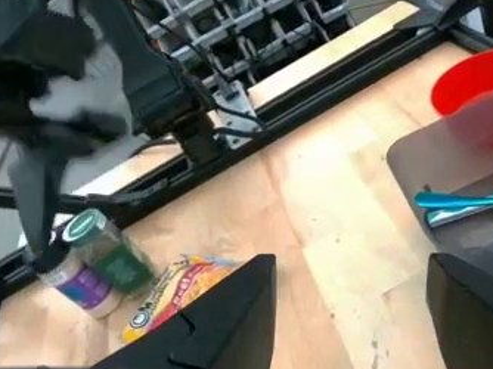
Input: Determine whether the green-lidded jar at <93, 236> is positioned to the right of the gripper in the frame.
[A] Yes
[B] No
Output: B
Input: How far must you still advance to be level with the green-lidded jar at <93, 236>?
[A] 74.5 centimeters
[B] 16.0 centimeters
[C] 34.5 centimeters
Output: C
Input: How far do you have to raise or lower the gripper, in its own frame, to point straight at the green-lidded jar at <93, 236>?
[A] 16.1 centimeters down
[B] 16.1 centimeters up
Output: A
